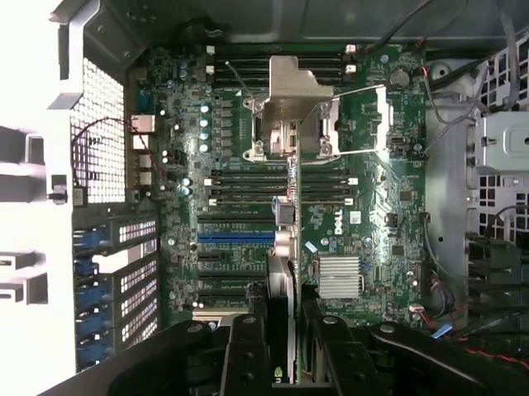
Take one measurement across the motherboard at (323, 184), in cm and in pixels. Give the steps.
True size: about 29.9 cm
Edge pixels: (142, 185), (424, 184)
Apparent size = sqrt((424 - 142)^2 + (185 - 184)^2) = 282 px
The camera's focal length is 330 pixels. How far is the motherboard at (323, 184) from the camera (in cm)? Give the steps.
Depth = focal length * true size / apparent size = 330 * 29.9 / 282 = 35.0 cm
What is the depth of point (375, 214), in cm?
34.7
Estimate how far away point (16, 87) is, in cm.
37.3
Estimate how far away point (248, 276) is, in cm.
34.8
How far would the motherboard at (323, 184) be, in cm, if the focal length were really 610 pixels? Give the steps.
Depth = focal length * true size / apparent size = 610 * 29.9 / 282 = 64.7 cm
